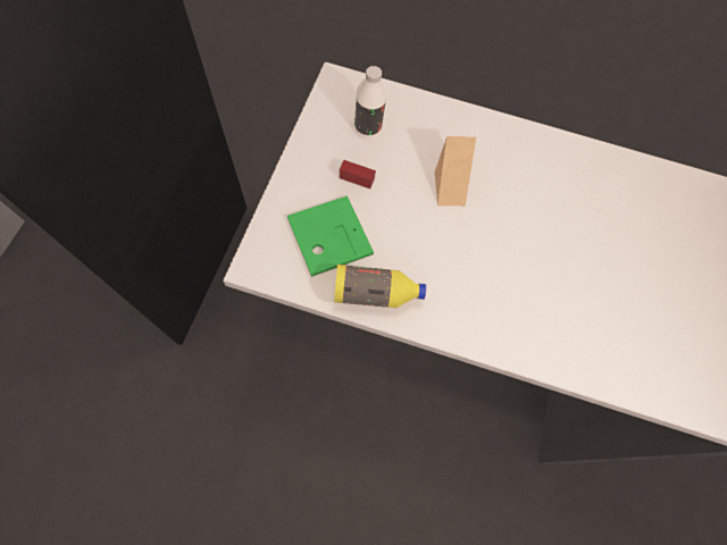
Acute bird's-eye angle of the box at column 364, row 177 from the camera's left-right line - 20°
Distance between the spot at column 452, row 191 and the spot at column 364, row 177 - 18 centimeters
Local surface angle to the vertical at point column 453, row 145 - 35°
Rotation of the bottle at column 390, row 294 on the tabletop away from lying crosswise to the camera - 4°
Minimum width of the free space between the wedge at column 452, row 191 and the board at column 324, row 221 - 17 centimeters
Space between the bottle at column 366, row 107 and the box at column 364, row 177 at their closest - 9 centimeters
